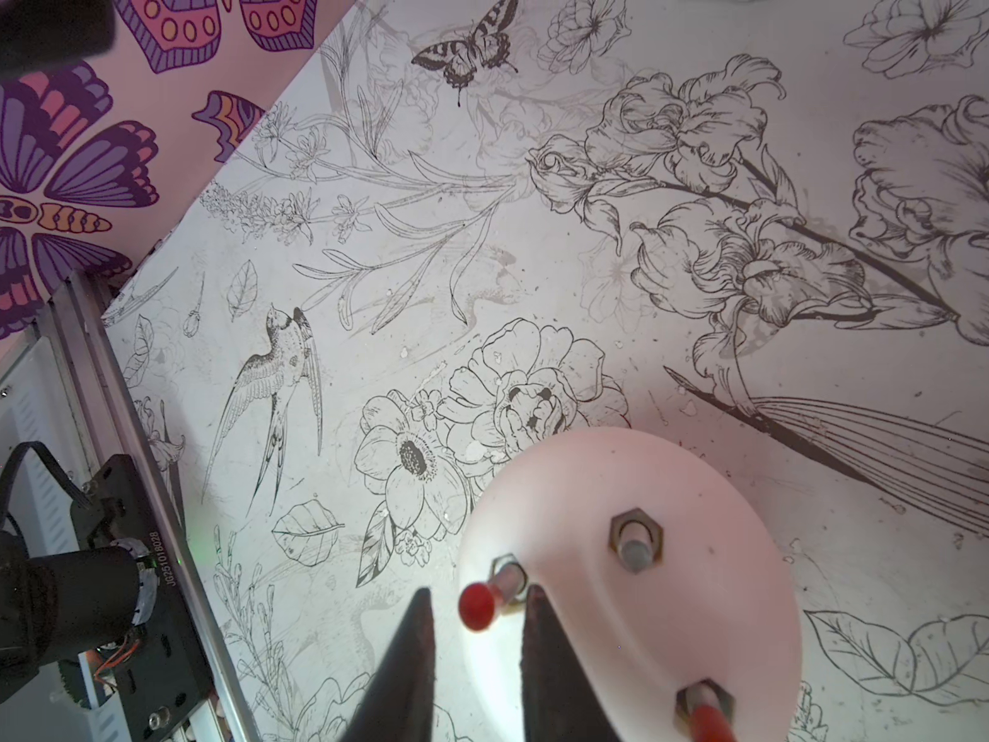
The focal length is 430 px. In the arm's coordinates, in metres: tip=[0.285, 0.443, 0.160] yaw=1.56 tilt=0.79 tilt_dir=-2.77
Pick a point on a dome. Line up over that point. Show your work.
Dome: at (634, 628)
Spot straight below the gripper: (490, 603)
Gap right in the picture ≈ 0.032 m
Gap up in the picture ≈ -0.007 m
Picture right, in the arm's axes = (cos(yaw), sin(yaw)) = (cos(1.56), sin(1.56)) = (0.011, 1.000)
Picture up, in the arm's axes = (-sin(yaw), cos(yaw)) = (-1.000, 0.011)
Move = gap right * picture right + gap up * picture up = 0.032 * (0.011, 1.000) + (-0.007) * (-1.000, 0.011) = (0.007, 0.032) m
Goal = tip + move = (0.285, 0.443) + (0.007, 0.032) = (0.292, 0.475) m
Length of the move = sqrt(0.007^2 + 0.032^2) = 0.033 m
Already lined up (within 0.02 m)? 0.033 >= 0.02, so no
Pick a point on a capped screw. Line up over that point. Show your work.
Capped screw: at (507, 579)
Spot straight below the gripper: (490, 603)
Gap right in the picture ≈ -0.002 m
Gap up in the picture ≈ 0.002 m
Picture right, in the arm's axes = (cos(yaw), sin(yaw)) = (cos(1.56), sin(1.56)) = (0.011, 1.000)
Picture up, in the arm's axes = (-sin(yaw), cos(yaw)) = (-1.000, 0.011)
Move = gap right * picture right + gap up * picture up = -0.002 * (0.011, 1.000) + 0.002 * (-1.000, 0.011) = (-0.002, -0.002) m
Goal = tip + move = (0.285, 0.443) + (-0.002, -0.002) = (0.283, 0.441) m
Length of the move = sqrt((-0.002)^2 + (-0.002)^2) = 0.003 m
Already lined up (within 0.02 m)? 0.003 < 0.02, so yes
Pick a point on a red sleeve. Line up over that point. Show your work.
Red sleeve: at (710, 724)
Spot straight below the gripper: (490, 603)
Gap right in the picture ≈ 0.046 m
Gap up in the picture ≈ -0.023 m
Picture right, in the arm's axes = (cos(yaw), sin(yaw)) = (cos(1.56), sin(1.56)) = (0.011, 1.000)
Picture up, in the arm's axes = (-sin(yaw), cos(yaw)) = (-1.000, 0.011)
Move = gap right * picture right + gap up * picture up = 0.046 * (0.011, 1.000) + (-0.023) * (-1.000, 0.011) = (0.024, 0.046) m
Goal = tip + move = (0.285, 0.443) + (0.024, 0.046) = (0.309, 0.489) m
Length of the move = sqrt(0.024^2 + 0.046^2) = 0.052 m
Already lined up (within 0.02 m)? 0.052 >= 0.02, so no
